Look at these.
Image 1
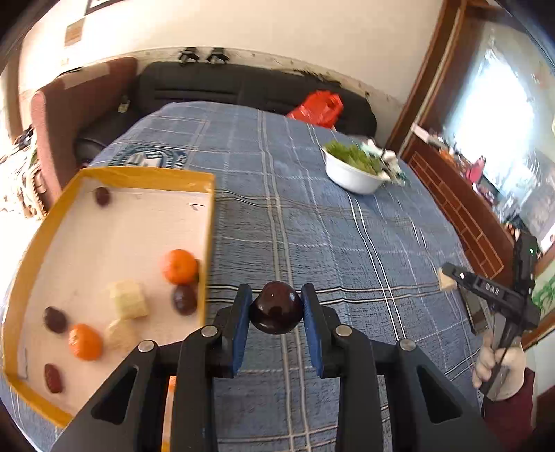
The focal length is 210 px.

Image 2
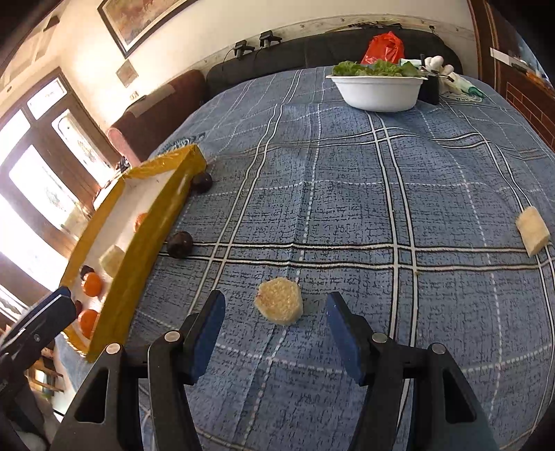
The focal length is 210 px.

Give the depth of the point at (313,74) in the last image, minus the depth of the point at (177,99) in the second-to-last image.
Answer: -27.5 inches
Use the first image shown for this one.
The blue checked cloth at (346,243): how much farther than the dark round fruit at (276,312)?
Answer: 8.2 inches
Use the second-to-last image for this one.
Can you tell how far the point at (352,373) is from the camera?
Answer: 2.2 inches
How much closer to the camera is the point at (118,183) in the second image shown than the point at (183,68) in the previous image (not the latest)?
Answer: 27.1 inches
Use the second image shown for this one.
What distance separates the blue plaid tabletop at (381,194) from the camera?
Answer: 6.6 inches
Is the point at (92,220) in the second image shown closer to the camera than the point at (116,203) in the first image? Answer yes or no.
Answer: no
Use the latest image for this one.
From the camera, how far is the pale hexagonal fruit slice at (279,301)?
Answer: 5.1 inches
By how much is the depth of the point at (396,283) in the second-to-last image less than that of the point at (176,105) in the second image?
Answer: 38.2 inches
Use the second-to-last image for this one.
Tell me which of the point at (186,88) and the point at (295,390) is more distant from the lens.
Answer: the point at (186,88)
